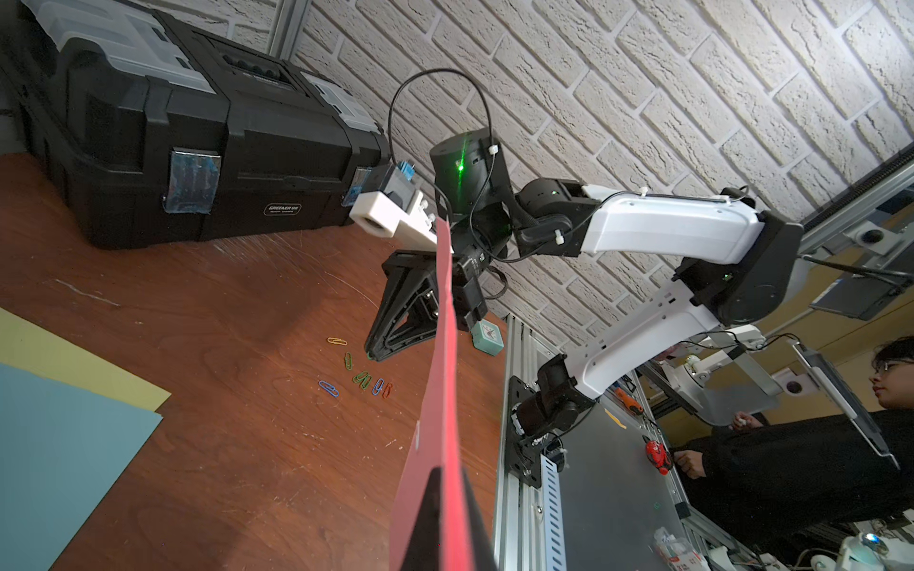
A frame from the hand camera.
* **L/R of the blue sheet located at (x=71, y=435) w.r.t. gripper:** left
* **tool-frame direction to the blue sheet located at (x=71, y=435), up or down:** down
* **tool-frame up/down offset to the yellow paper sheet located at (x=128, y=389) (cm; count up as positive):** -11.4
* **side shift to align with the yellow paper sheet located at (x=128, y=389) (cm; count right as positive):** -29.0
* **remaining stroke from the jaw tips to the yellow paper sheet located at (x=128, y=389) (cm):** 15.9
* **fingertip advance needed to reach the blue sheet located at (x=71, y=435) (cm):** 11.6
